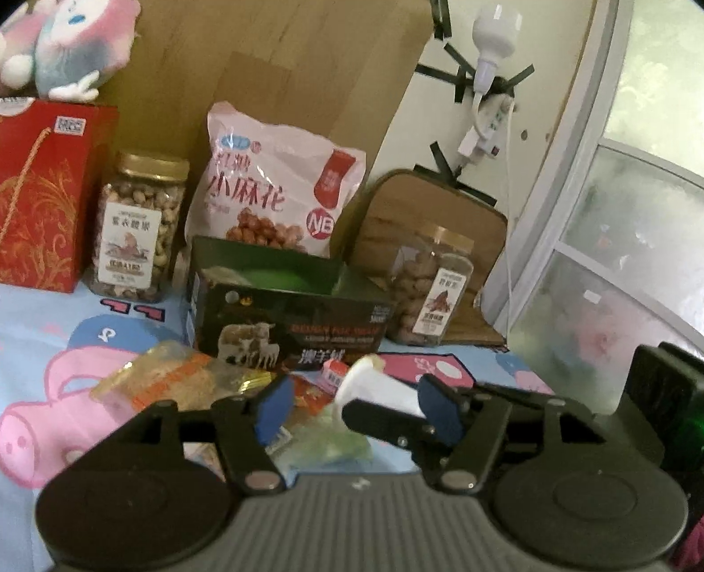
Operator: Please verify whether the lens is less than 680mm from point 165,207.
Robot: Yes
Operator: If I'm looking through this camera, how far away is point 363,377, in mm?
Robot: It's about 172mm away.
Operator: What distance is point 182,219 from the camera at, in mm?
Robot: 379mm.
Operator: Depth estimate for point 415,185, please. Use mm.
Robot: About 523mm.
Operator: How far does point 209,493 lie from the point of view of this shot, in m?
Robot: 0.051m or so.
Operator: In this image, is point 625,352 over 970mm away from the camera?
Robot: No
